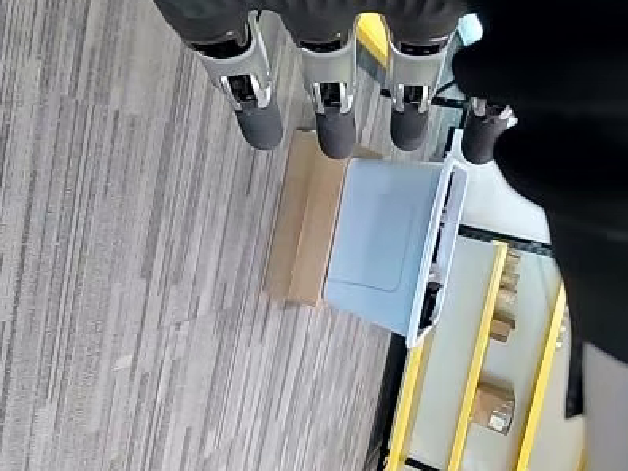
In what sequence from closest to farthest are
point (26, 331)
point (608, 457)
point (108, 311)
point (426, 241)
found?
point (608, 457) → point (26, 331) → point (108, 311) → point (426, 241)

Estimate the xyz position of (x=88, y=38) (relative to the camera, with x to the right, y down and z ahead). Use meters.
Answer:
(-0.291, -0.256, 0.692)

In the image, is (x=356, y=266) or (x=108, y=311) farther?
(x=356, y=266)

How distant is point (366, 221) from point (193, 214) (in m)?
0.375

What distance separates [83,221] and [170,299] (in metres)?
0.251

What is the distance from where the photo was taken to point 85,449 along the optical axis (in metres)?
0.866

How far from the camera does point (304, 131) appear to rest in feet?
3.805

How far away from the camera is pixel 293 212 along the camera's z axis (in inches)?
46.42

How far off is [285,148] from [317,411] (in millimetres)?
1016

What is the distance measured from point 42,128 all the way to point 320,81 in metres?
0.618

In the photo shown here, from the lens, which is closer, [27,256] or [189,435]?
[27,256]

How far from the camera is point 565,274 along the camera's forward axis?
0.064 meters

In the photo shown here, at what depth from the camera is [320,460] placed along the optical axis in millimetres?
1920

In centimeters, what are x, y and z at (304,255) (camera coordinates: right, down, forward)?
(-2.1, 4.7, 117.5)

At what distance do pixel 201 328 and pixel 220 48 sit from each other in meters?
0.978

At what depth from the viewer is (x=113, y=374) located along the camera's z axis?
879mm

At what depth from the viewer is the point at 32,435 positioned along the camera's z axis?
0.770 meters

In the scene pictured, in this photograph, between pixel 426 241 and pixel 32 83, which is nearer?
pixel 32 83

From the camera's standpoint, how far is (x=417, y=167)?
1.047 meters

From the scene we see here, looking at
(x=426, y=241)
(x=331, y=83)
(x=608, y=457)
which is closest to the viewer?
(x=608, y=457)

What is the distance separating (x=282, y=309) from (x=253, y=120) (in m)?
1.196

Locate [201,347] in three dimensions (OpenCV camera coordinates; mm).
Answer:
(-234, 236, 1070)

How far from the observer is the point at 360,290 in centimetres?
112.7
